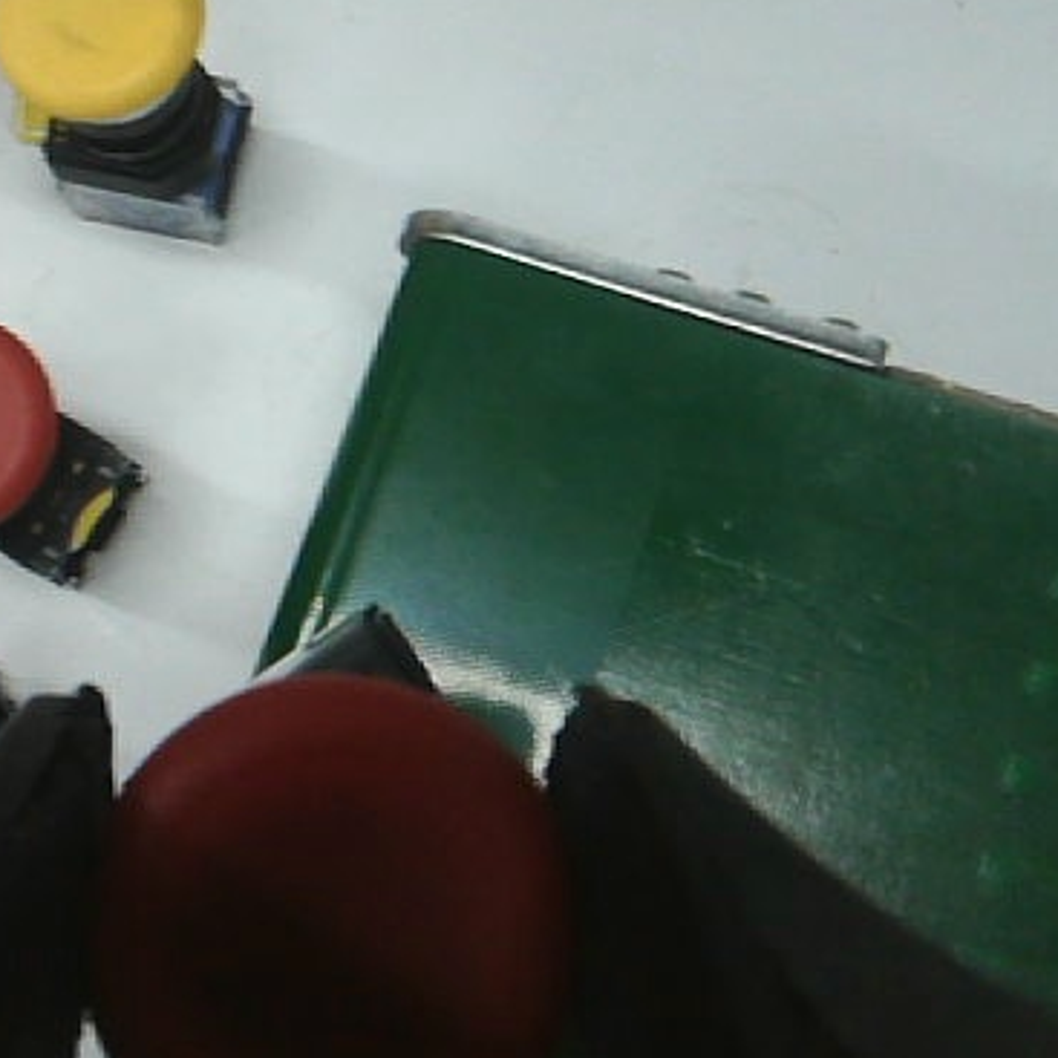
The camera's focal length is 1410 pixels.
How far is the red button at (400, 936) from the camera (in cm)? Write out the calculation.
True span: about 3.5 cm
Edge pixels: (96, 936), (566, 936)
Apparent span = 566 - 96 = 470 px
Distance from the camera = focal length * true span / apparent span = 1410 * 3.5 / 470 = 10.5 cm
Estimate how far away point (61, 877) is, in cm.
10.6
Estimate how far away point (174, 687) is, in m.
0.296
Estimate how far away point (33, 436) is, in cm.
23.1
